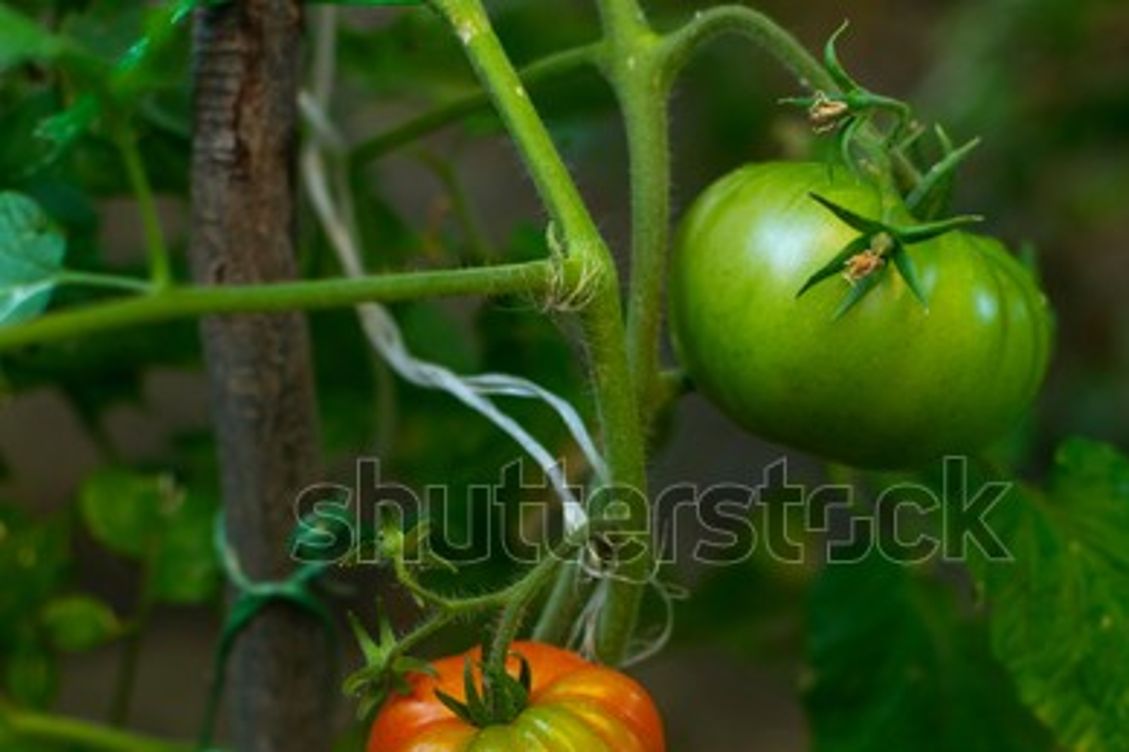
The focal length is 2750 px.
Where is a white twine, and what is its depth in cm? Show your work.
Location: (393, 335)
Opposite edges: (300, 97), (584, 521)
Apparent size = √((584 - 300)² + (521 - 97)²) = 510 px
Real size ≈ 11.9 cm
Distance from the camera = focal length · real size / apparent size = 2750 · 11.9 / 510 = 64.2 cm
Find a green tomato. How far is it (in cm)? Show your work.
Location: (860, 349)
Opposite edges: (674, 256), (1034, 393)
Apparent size = √((1034 - 674)² + (393 - 256)²) = 385 px
Real size ≈ 7.3 cm
Distance from the camera = focal length · real size / apparent size = 2750 · 7.3 / 385 = 52.1 cm
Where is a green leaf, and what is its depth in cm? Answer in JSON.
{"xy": [1104, 634], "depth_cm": 60.5}
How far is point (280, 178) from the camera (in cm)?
59.0
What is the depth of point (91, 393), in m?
0.708
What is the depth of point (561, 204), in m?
0.505
